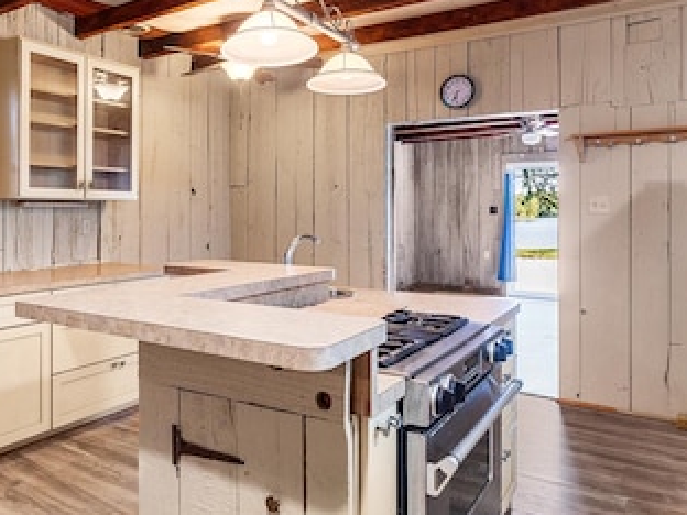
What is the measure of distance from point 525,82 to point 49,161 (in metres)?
3.01

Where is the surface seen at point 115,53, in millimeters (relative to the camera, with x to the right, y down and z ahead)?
(-1589, -1418, 4326)

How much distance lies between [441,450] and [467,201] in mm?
8212

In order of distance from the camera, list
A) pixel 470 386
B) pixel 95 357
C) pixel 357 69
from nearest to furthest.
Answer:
pixel 470 386
pixel 357 69
pixel 95 357

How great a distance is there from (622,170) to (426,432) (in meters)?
3.01

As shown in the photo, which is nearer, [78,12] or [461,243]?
[78,12]

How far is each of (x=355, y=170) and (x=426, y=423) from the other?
3421 millimetres

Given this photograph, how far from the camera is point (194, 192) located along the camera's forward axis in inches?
202

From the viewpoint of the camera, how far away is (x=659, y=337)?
412cm

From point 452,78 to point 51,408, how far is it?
127 inches

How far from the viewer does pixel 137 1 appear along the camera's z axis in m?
3.81

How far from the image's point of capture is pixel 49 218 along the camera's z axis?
3892 millimetres

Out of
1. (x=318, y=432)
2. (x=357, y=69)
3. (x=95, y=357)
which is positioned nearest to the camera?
(x=318, y=432)

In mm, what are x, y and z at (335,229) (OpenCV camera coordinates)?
(-82, -223, 5087)

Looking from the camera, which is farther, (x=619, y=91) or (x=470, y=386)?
(x=619, y=91)

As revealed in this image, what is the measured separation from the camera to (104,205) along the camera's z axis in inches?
168

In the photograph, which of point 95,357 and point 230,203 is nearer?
point 95,357

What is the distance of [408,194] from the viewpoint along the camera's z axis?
9.81 meters

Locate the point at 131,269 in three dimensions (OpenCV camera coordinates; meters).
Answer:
(-1.31, 0.07, 3.91)

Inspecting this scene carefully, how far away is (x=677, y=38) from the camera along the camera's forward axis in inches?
156

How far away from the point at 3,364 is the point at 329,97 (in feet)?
9.80

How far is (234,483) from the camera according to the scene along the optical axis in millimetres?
1618

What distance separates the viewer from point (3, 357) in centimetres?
305
